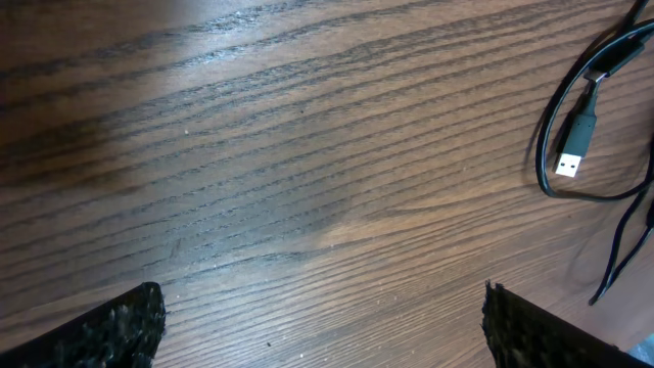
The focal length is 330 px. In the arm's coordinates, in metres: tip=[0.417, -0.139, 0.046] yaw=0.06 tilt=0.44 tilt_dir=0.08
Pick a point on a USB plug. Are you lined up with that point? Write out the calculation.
USB plug: pixel (574, 143)
Going straight down, the gripper lands at: (271, 213)
Gap right in the picture ≈ 0.187 m
Gap up in the picture ≈ 0.009 m
Picture right, in the arm's axes = (cos(yaw), sin(yaw)) = (cos(0.06), sin(0.06)) = (0.998, 0.060)
Picture up, in the arm's axes = (-sin(yaw), cos(yaw)) = (-0.060, 0.998)
Move = gap right × picture right + gap up × picture up = 0.187 × (0.998, 0.060) + 0.009 × (-0.060, 0.998) = (0.186, 0.020) m
Target = tip + move = (0.417, -0.139) + (0.186, 0.020) = (0.603, -0.119) m
Length of the move = √(0.186² + 0.020²) = 0.187 m
Lined up (within 0.02 m)? 0.187 ≥ 0.02, so no
